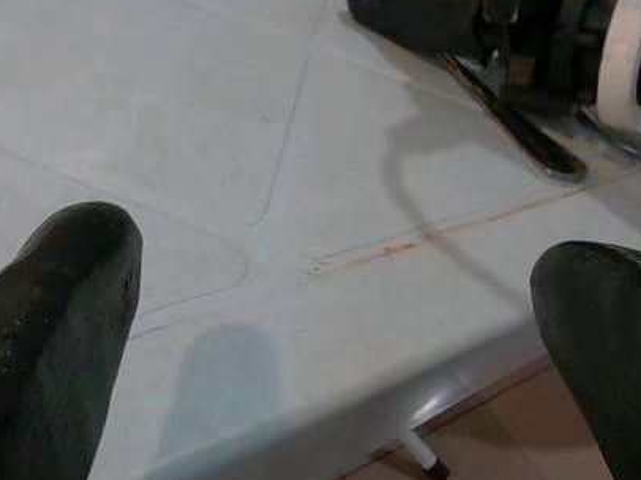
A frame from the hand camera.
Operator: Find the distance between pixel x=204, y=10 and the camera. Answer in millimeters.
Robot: 246 mm.
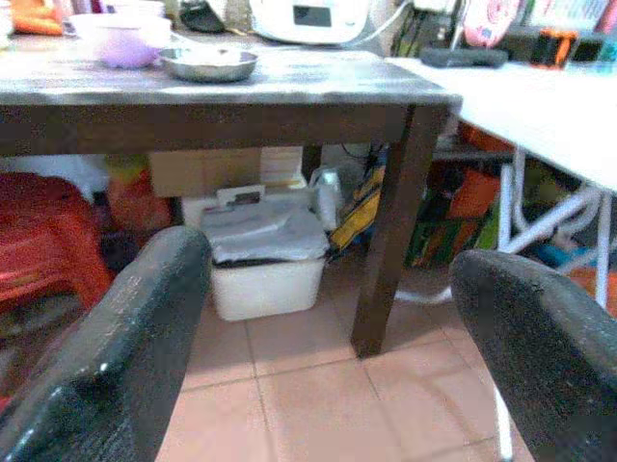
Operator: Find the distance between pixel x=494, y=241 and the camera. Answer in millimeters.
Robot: 1326 mm.
